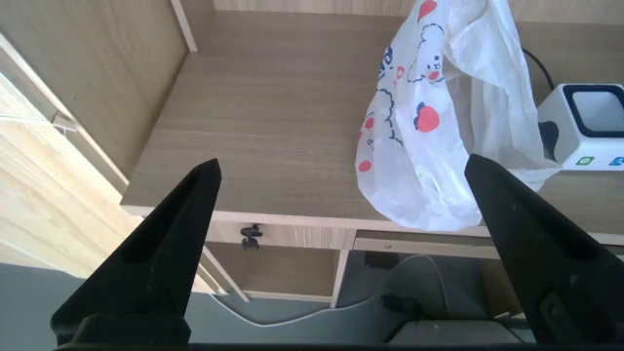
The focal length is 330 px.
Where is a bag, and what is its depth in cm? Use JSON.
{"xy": [440, 127], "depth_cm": 32.1}
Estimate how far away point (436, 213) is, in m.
0.346
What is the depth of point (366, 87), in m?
0.552
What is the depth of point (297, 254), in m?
1.003
